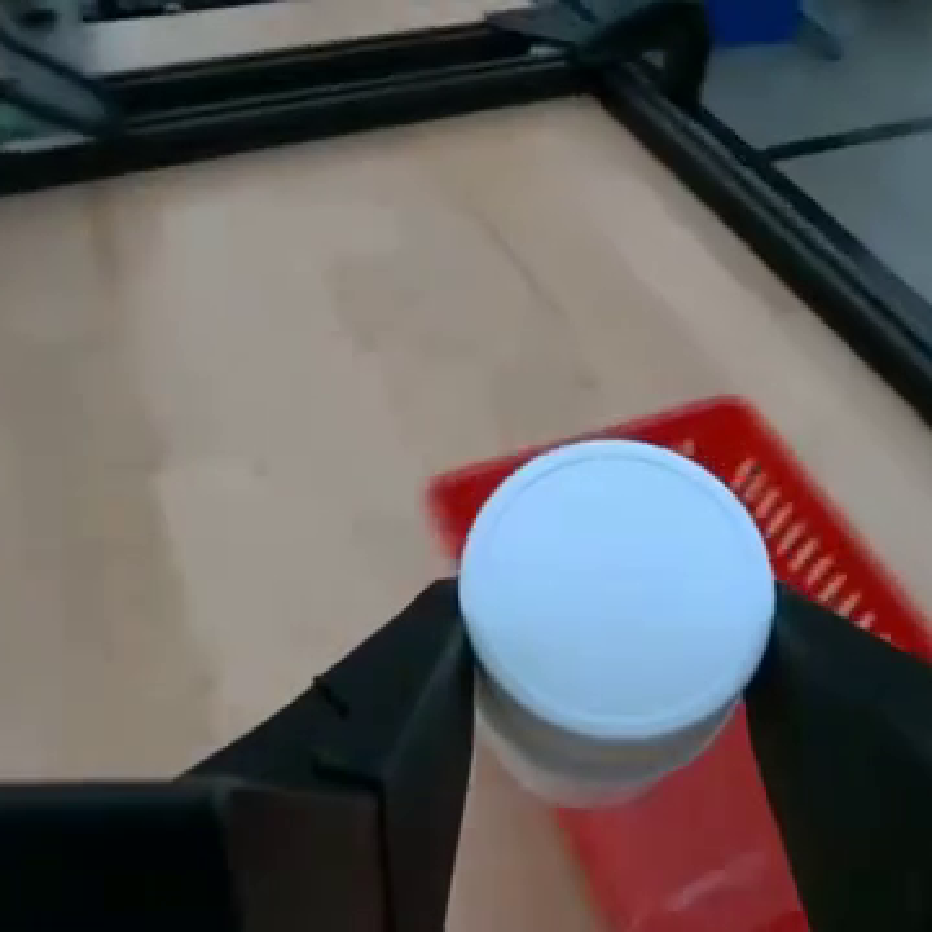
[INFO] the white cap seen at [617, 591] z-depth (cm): 9.1
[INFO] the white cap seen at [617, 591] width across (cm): 3.4
